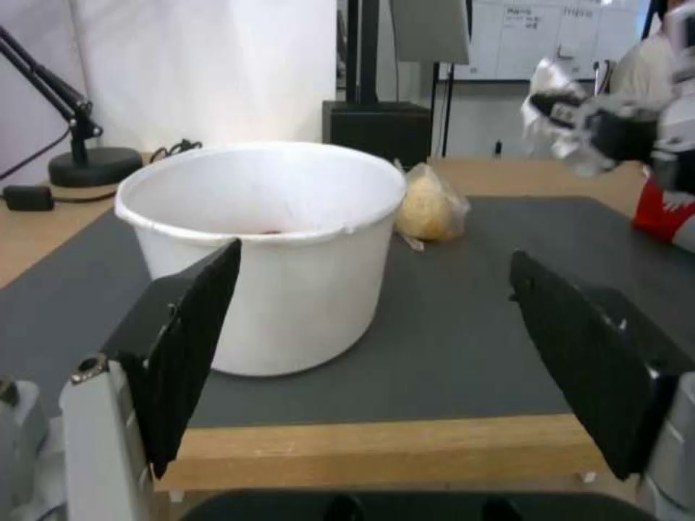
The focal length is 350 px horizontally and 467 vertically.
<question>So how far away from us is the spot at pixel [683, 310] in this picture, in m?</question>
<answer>Estimated at 0.326 metres.</answer>
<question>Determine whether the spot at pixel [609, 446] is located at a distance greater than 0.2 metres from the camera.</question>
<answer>no</answer>
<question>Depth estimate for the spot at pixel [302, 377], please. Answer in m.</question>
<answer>The spot at pixel [302, 377] sits about 0.259 metres away.</answer>
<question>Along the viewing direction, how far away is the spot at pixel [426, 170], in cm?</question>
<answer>About 43.4 centimetres.</answer>
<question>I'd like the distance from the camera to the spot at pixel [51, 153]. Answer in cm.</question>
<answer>I'd say 73.7 centimetres.</answer>
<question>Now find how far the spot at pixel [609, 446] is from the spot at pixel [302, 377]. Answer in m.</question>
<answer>Estimated: 0.201 metres.</answer>
